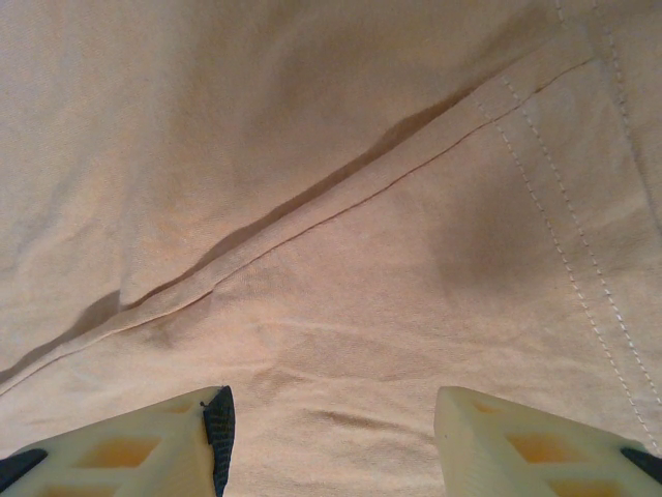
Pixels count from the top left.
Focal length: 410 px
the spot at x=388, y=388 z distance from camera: 14.1 cm
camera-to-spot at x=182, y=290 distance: 15.1 cm
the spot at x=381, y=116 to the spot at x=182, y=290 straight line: 9.5 cm
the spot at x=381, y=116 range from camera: 10.7 cm
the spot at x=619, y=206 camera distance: 9.9 cm
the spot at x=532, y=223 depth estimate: 10.6 cm
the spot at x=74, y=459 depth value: 6.2 cm
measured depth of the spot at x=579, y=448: 6.4 cm
